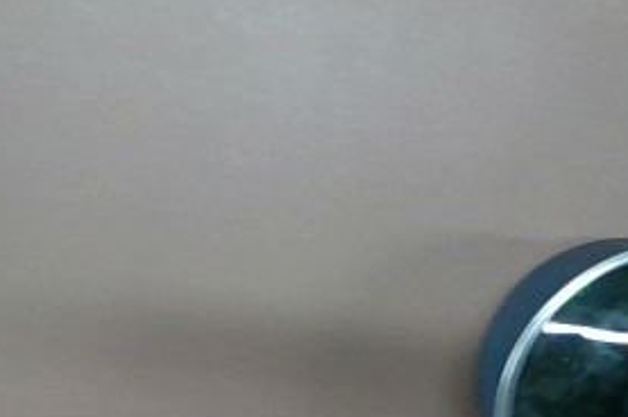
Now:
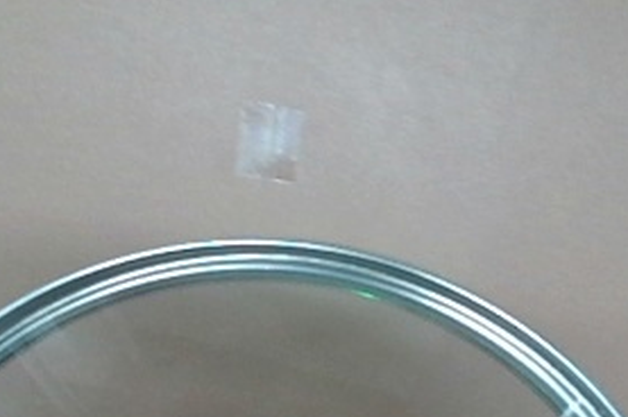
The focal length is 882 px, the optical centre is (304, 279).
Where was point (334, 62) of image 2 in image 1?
out of view
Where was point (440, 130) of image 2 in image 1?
out of view
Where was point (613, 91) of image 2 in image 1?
out of view
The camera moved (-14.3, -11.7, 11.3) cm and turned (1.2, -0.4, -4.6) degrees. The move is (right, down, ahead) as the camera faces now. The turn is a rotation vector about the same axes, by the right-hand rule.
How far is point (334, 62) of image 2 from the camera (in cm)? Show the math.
In image 1: out of view, so can't triangulate
Depth by eye ≈ 34.6 cm
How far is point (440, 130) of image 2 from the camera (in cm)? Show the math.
In image 1: out of view, so can't triangulate
Depth by eye ≈ 34.9 cm
